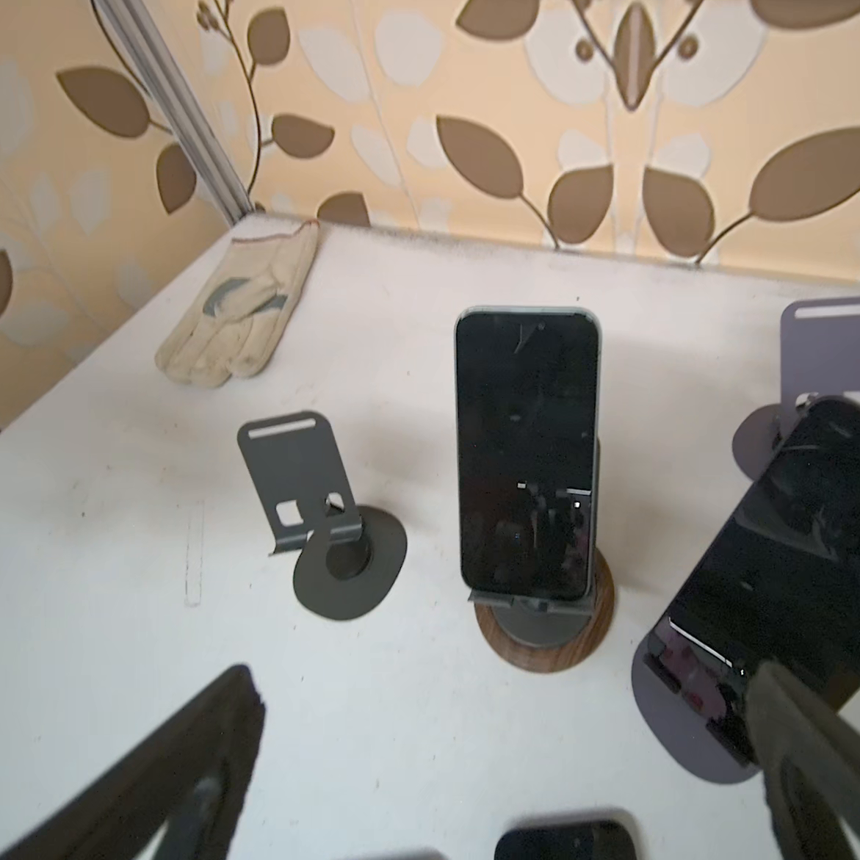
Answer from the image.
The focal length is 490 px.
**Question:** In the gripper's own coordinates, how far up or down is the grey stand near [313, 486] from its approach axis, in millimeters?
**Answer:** Down by 92 mm.

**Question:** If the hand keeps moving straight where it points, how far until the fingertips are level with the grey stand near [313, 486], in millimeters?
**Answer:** Roughly 201 mm.

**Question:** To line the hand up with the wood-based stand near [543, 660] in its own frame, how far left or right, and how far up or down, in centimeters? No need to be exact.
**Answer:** Right by 3 cm; down by 18 cm.

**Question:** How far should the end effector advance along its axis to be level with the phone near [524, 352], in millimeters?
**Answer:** Roughly 159 mm.

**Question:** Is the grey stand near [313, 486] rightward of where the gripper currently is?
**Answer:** No.

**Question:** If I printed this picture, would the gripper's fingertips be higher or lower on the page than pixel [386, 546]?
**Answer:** Lower.

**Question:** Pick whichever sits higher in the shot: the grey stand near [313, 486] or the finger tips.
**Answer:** The grey stand near [313, 486].

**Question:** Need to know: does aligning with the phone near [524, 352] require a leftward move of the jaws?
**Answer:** No.

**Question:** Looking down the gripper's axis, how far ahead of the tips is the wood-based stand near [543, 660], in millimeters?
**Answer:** Roughly 149 mm.

